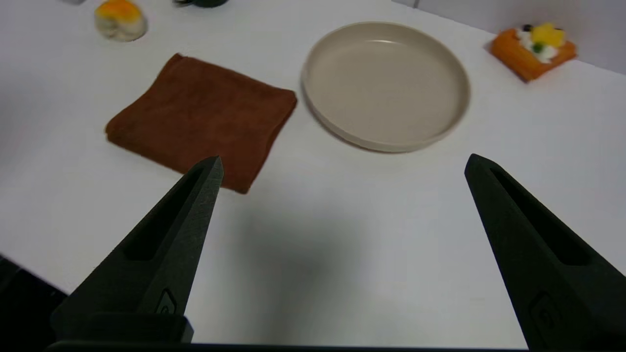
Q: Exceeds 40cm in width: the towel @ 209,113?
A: No
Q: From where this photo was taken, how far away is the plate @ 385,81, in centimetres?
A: About 44.5cm
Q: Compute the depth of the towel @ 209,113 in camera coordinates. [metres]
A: About 0.388m
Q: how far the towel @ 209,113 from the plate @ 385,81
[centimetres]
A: About 24.1cm
